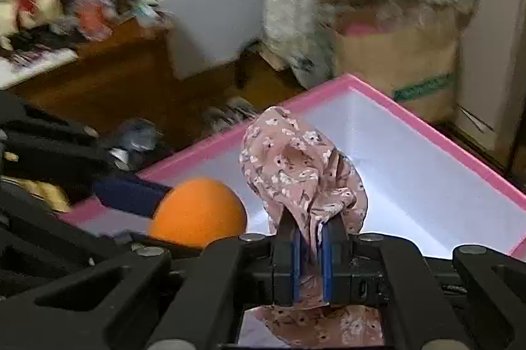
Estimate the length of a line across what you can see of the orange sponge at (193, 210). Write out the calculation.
Actual span ≈ 4.0 cm
Opposite edges: (160, 202), (246, 224)
Span in pixels = sqrt((246 - 160)^2 + (224 - 202)^2) = 89 px
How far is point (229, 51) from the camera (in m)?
1.646
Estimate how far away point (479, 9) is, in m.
1.197
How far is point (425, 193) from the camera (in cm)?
37.1
